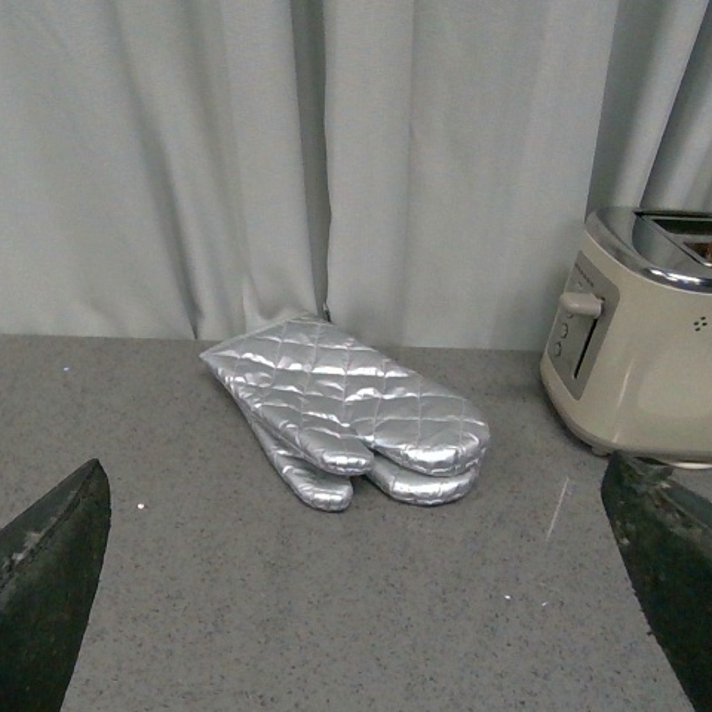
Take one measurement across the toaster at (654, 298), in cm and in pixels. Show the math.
Physical size: about 22.4 cm
Endpoints: (654, 211), (654, 456)
Apparent size = 456 - 211 = 245 px
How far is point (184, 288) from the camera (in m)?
0.666
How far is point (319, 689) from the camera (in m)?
0.353
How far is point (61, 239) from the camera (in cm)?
62.9
